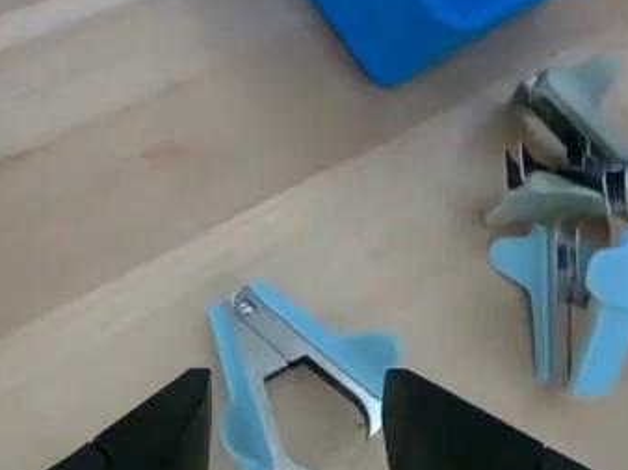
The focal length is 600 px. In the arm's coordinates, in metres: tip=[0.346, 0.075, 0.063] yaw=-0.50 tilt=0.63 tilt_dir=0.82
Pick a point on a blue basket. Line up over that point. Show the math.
Blue basket: at (439, 2)
Going straight down, the gripper lands at: (246, 411)
Offset right in the image ≈ 0.041 m
Offset up in the image ≈ 0.096 m
Image right, in the arm's axes = (cos(yaw), sin(yaw)) = (cos(-0.50), sin(-0.50)) = (0.878, -0.479)
Image up, in the arm's axes = (-sin(yaw), cos(yaw)) = (0.479, 0.878)
Move = offset right * image right + offset up * image up = 0.041 * (0.878, -0.479) + 0.096 * (0.479, 0.878) = (0.082, 0.065) m
New position = tip + move = (0.346, 0.075) + (0.082, 0.065) = (0.428, 0.140) m
Length of the move = sqrt(0.082^2 + 0.065^2) = 0.105 m
Lined up before moving (within 0.02 m)? 0.105 >= 0.02, so no
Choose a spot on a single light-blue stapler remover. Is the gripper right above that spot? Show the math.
Single light-blue stapler remover: at (255, 359)
Going straight down, the gripper lands at: (246, 411)
Offset right in the image ≈ 0.004 m
Offset up in the image ≈ 0.014 m
Image right, in the arm's axes = (cos(yaw), sin(yaw)) = (cos(-0.50), sin(-0.50)) = (0.878, -0.479)
Image up, in the arm's axes = (-sin(yaw), cos(yaw)) = (0.479, 0.878)
Move = offset right * image right + offset up * image up = 0.004 * (0.878, -0.479) + 0.014 * (0.479, 0.878) = (0.010, 0.010) m
New position = tip + move = (0.346, 0.075) + (0.010, 0.010) = (0.356, 0.085) m
Length of the move = sqrt(0.010^2 + 0.010^2) = 0.014 m
Lined up (within 0.02 m)? 0.014 < 0.02, so yes
